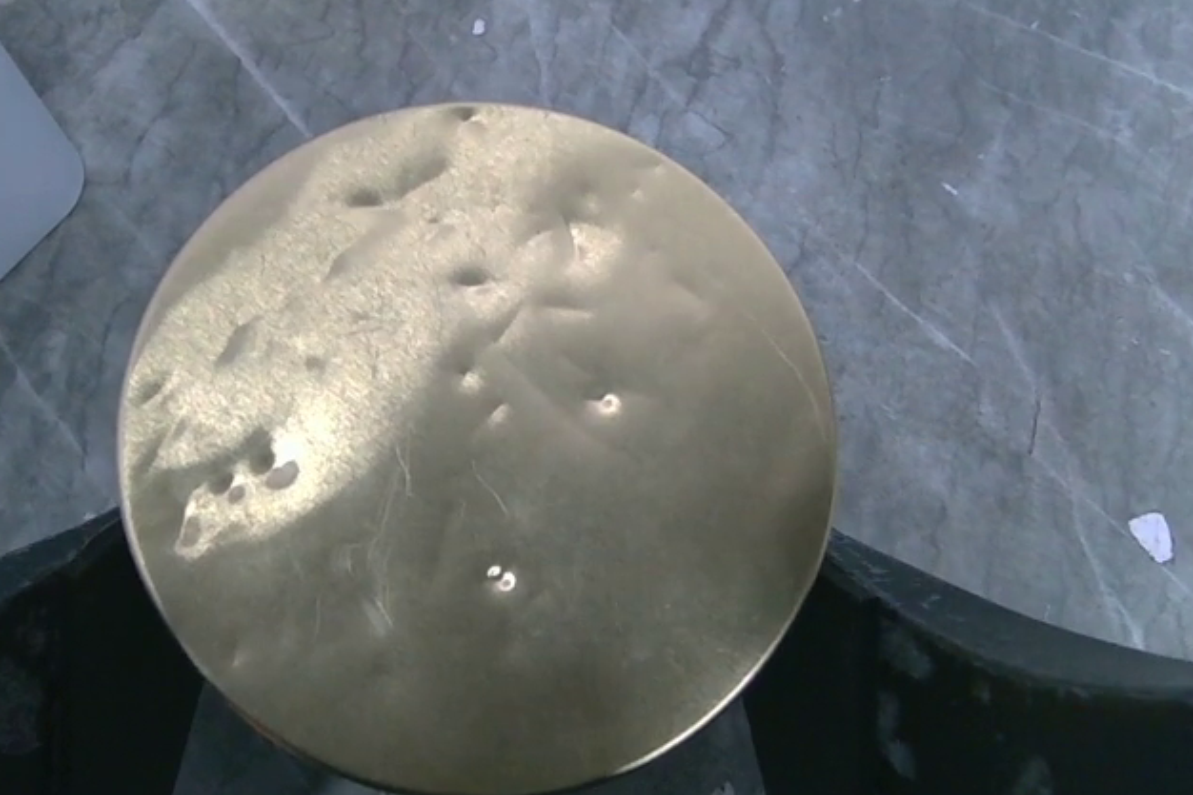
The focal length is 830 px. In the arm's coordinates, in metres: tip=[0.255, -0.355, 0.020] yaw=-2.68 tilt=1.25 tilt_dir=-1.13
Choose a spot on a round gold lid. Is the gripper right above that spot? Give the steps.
Round gold lid: at (477, 410)
Where the gripper would land: (473, 483)
Error right in the picture ≈ -0.002 m
Error up in the picture ≈ -0.007 m (measured parallel to the ground, though from here the point appears above the landing spot)
Picture right, in the arm's axes = (cos(yaw), sin(yaw)) = (cos(-2.68), sin(-2.68)) = (-0.895, -0.445)
Picture up, in the arm's axes = (-sin(yaw), cos(yaw)) = (0.445, -0.895)
Move = error right × picture right + error up × picture up = -0.002 × (-0.895, -0.445) + (-0.007) × (0.445, -0.895) = (-0.001, 0.007) m
Target = tip + move = (0.255, -0.355) + (-0.001, 0.007) = (0.254, -0.348) m
Distance to move = √((-0.001)² + 0.007²) = 0.007 m
Lined up (within 0.02 m)? 0.007 < 0.02, so yes
